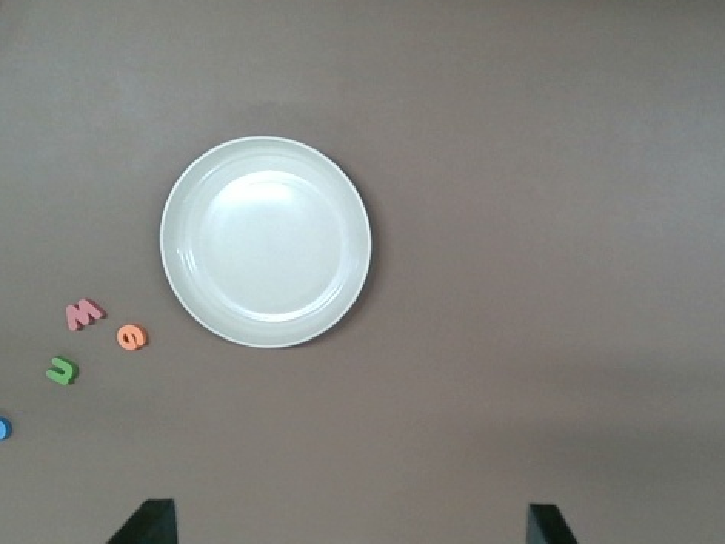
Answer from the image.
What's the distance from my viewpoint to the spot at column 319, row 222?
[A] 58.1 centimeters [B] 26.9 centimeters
A
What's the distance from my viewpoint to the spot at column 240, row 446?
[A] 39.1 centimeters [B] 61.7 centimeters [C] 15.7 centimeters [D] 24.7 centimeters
B
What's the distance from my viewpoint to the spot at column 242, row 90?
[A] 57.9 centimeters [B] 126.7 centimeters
A
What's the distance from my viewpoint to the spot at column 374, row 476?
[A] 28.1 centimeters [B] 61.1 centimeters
B
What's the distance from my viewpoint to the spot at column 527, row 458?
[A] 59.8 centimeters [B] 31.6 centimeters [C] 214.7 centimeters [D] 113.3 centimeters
A
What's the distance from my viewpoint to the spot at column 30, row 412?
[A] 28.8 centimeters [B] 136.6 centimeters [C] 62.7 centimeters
C
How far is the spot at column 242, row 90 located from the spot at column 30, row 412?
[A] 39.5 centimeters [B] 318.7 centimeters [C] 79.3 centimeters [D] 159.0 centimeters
A
